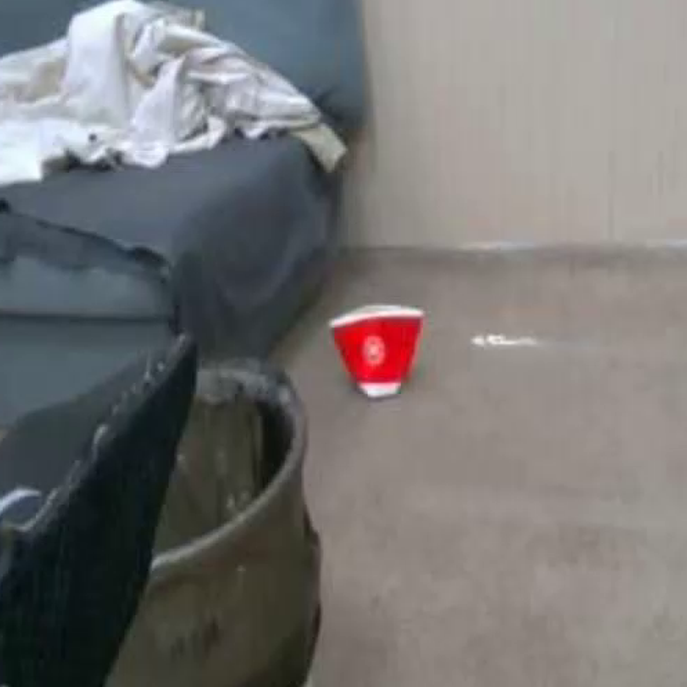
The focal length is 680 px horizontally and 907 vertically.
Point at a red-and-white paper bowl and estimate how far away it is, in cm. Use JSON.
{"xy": [375, 337], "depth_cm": 111.0}
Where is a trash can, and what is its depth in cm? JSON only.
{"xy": [209, 683], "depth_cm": 47.3}
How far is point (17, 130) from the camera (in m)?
1.21
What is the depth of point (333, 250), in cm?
162.8
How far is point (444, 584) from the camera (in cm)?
78.1
